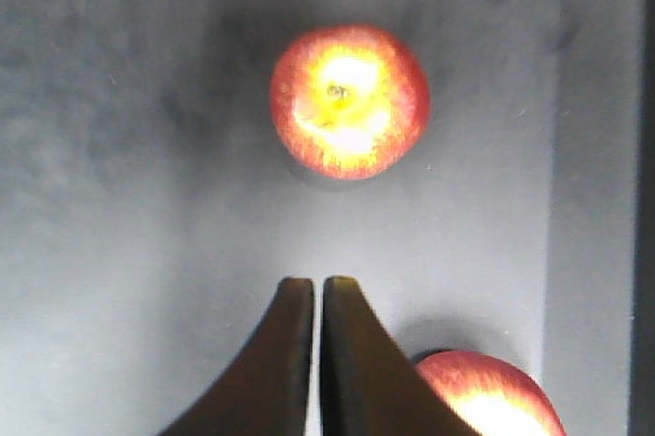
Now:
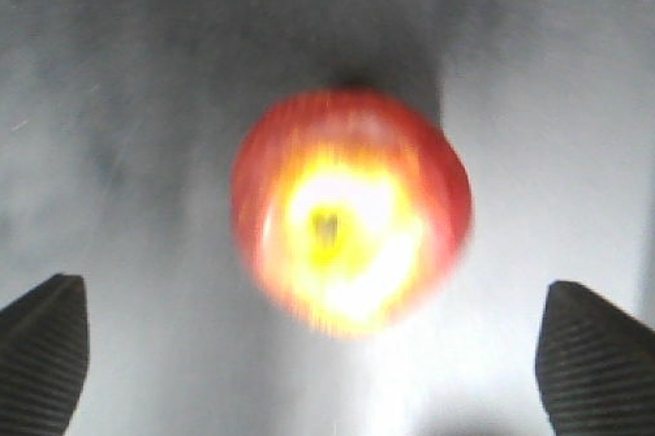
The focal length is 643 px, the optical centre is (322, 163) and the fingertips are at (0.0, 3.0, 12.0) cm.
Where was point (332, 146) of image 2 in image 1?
[341, 44]
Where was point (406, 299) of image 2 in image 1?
[390, 146]
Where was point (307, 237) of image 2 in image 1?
[324, 101]
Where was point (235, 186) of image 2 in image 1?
[276, 78]
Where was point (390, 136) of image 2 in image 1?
[377, 40]
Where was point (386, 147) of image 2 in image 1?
[375, 45]
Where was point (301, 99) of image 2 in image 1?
[319, 28]
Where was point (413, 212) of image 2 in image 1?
[393, 85]
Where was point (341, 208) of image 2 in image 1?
[347, 85]
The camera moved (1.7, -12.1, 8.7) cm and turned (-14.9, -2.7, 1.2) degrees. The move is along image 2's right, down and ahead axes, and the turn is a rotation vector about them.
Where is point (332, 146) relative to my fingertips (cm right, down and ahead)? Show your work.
Match in image 1: (341, 44)
Lens distortion: small
Corrected for the turn = (341, 44) rotated by (14.9, 2.7, -1.2) degrees = (370, -143)
Disparity in y = -143 - 146 = -289 px
Pixels from centre = -143 - 163 = -306 px
Depth = (focal length × move down - pixels from centre × move ahead) / disparity = (643 × (-12.1) - (-306) × 8.7) / (-289) = (-7780.3 - (-2662.2)) / (-289) = -5118.1 / (-289) = 17.7 cm
Right of the camera = (x - centre x) × depth / focal length = (332 - 322) × 17.7 / 643 = 0.3 cm
Down from the camera = (y - centre y) × depth / focal length = (146 - 163) × 17.7 / 643 = -0.5 cm
Offset = (right, down, depth) - fingertips = (0.3, -0.5, 17.7) - (0.0, 3.0, 12.0) = (0.3, -3.5, 5.7) cm
Between the fingers? no
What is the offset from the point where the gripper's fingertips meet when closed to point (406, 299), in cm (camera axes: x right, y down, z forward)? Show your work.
Match in image 1: (390, 146)
Lens distortion: small
Corrected for the turn = (390, 146) rotated by (14.9, 2.7, -1.2) degrees = (422, -29)
Disparity in y = -29 - 299 = -328 px
Pixels from centre = -29 - 163 = -192 px
Depth = (focal length × move down - pixels from centre × move ahead) / disparity = (643 × (-12.1) - (-192) × 8.7) / (-328) = (-7780.3 - (-1670.4)) / (-328) = -6109.9 / (-328) = 18.6 cm
Right of the camera = (x - centre x) × depth / focal length = (406 - 322) × 18.6 / 643 = 2.4 cm
Down from the camera = (y - centre y) × depth / focal length = (299 - 163) × 18.6 / 643 = 3.9 cm
Offset = (right, down, depth) - fingertips = (2.4, 3.9, 18.6) - (0.0, 3.0, 12.0) = (2.4, 0.9, 6.6) cm
Between the fingers? no
